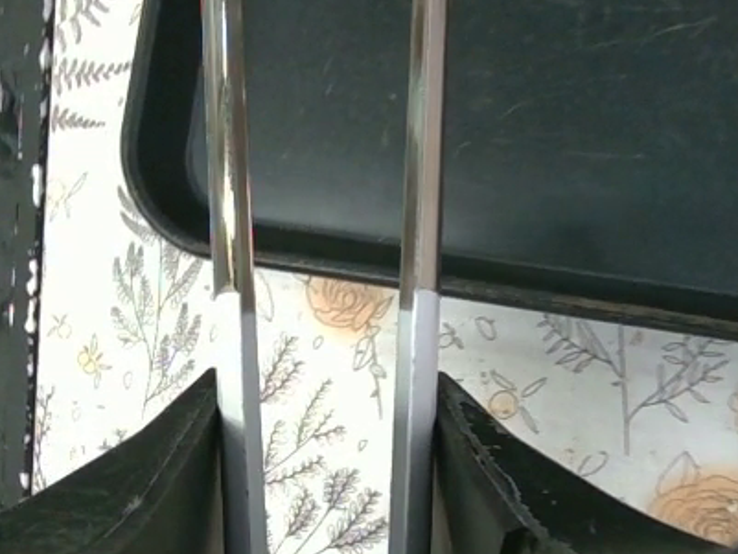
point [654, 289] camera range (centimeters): 25.7
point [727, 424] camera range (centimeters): 25.5
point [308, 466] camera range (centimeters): 27.2
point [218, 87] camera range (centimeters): 12.5
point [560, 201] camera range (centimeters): 26.6
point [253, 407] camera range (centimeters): 11.9
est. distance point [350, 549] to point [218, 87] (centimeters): 18.9
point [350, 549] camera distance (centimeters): 26.8
